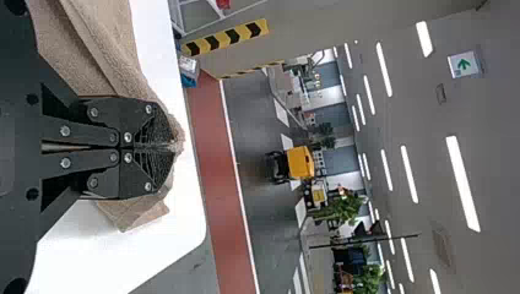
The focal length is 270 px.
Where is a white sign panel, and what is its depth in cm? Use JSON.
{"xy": [453, 70], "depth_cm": 261.0}
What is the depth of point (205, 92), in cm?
274.7
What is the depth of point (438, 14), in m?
2.459
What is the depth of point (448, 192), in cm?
399.6
